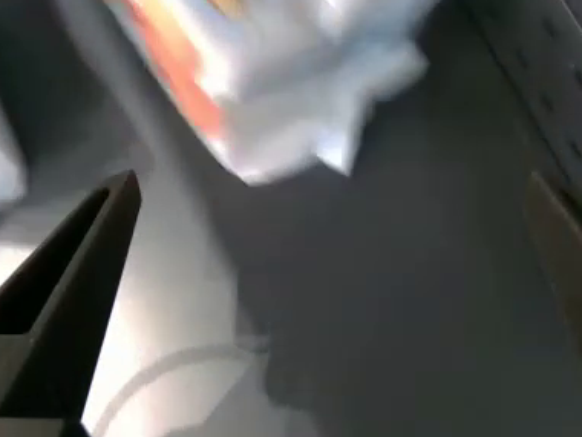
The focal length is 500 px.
What's the depth to the surface at (409, 296) in centimeters? Round it.

about 23 centimeters

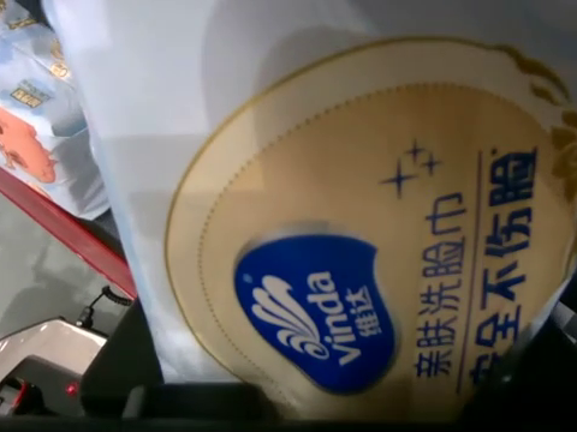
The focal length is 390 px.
What's the depth to the surface at (51, 203) in centimeters? Round it.

about 32 centimeters

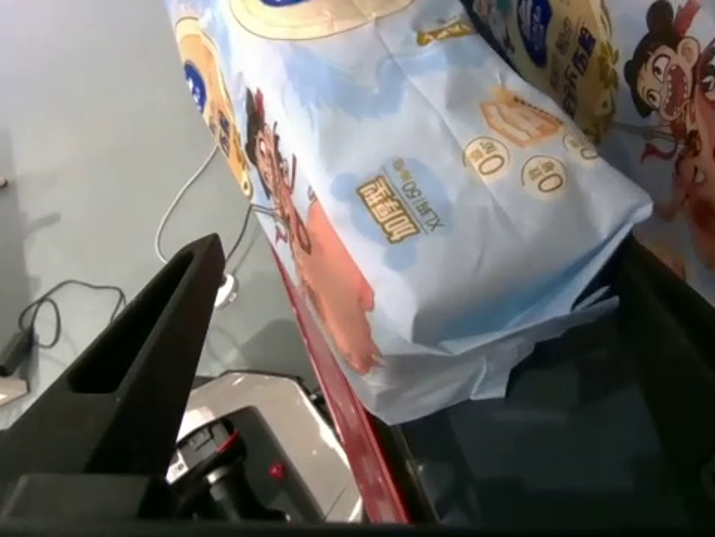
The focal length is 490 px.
What's the depth to the surface at (173, 133) in centimeters? Round it.

about 144 centimeters

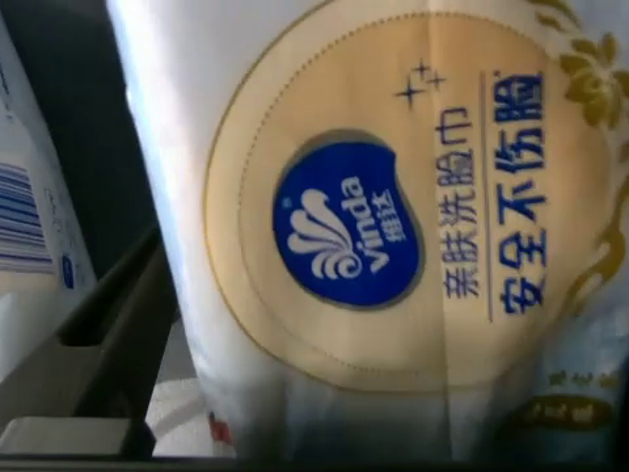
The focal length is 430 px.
What's the depth to the surface at (113, 387) in centimeters? Round it.

about 8 centimeters

